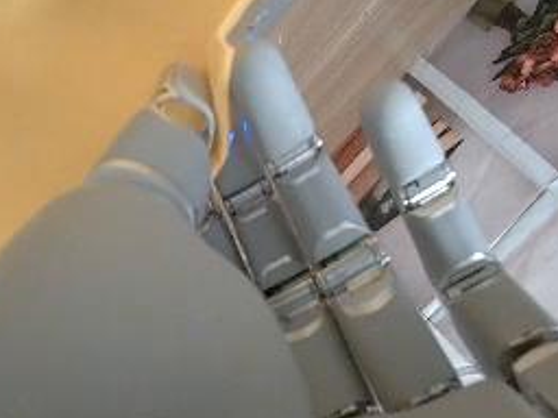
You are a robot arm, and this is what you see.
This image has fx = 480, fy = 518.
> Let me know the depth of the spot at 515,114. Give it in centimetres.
Roughly 49.6 centimetres
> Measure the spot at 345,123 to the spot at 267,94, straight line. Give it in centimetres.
Roughly 40.3 centimetres
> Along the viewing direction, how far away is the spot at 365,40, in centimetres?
Roughly 42.2 centimetres
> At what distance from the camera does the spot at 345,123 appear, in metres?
Roughly 0.514 metres
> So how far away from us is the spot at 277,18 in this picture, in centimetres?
Roughly 31.6 centimetres
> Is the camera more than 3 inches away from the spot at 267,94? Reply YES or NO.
YES
